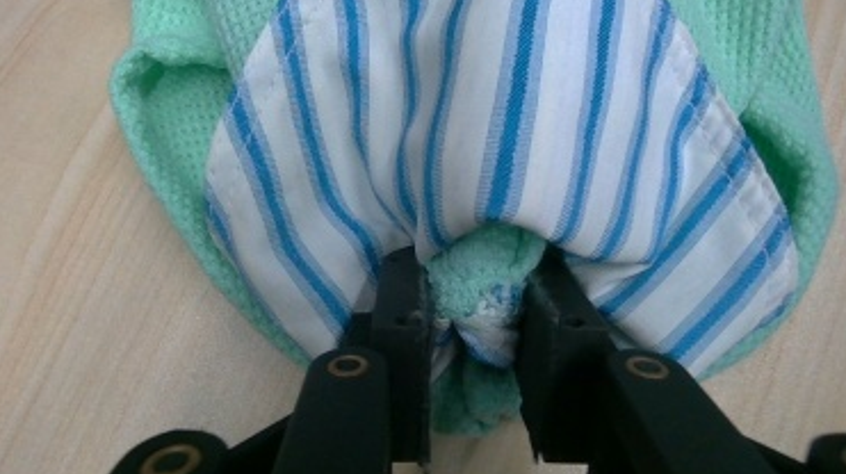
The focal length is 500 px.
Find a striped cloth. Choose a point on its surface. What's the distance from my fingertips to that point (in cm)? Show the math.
Where the fingertips would meet: pixel (466, 290), depth ≈ 11.4 cm
Striped cloth: pixel (459, 124), depth ≈ 7.5 cm
Forward = object depth - fingertip depth = 7.5 - 11.4 = -3.9 cm
Right of the fingertips ≈ -0.4 cm
Down from the fingertips ≈ -2.8 cm
Distance = √(forward² + right² + down²) = √((-3.9)² + (-0.4)² + (-2.8)²) = 4.8 cm
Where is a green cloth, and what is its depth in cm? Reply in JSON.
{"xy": [760, 51], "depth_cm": 9.4}
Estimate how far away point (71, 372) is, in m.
0.113
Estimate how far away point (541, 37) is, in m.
0.072
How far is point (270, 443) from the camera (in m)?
0.066
